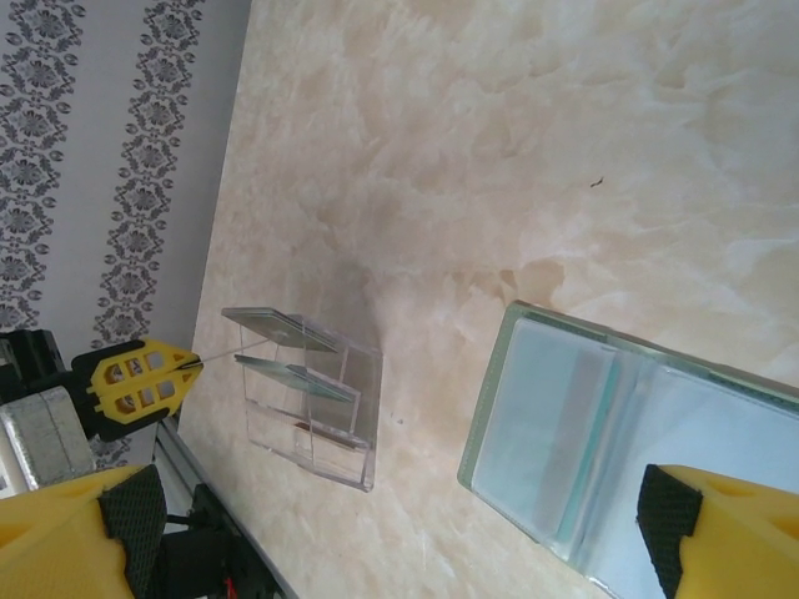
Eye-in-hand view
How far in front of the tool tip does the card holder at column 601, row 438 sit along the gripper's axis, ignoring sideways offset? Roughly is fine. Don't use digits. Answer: ten centimetres
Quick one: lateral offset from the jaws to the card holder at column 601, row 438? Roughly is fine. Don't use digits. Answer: nine centimetres to the right
